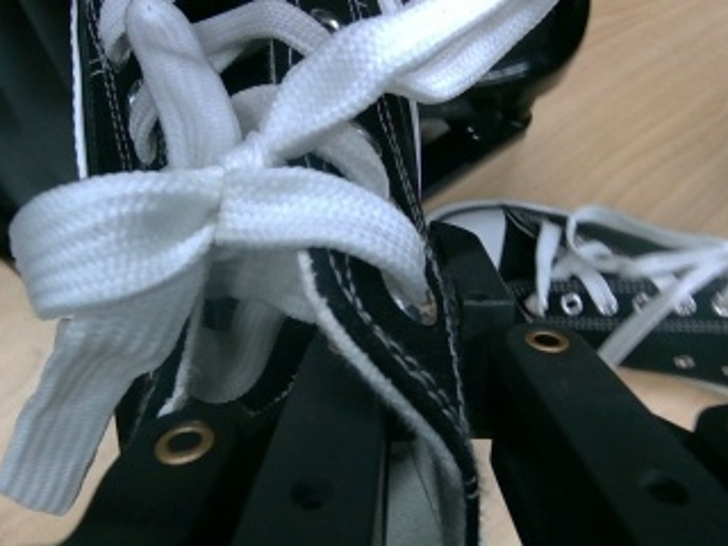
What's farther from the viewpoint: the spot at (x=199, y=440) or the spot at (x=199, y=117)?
The spot at (x=199, y=117).
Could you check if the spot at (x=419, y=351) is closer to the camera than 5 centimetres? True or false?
False.
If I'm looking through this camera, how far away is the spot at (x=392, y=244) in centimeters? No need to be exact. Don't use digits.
Eight centimetres.
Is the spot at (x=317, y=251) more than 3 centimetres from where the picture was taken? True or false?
True.
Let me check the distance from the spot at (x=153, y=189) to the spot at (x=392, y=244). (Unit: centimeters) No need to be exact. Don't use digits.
Three centimetres.
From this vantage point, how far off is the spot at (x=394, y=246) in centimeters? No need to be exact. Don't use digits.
Eight centimetres.
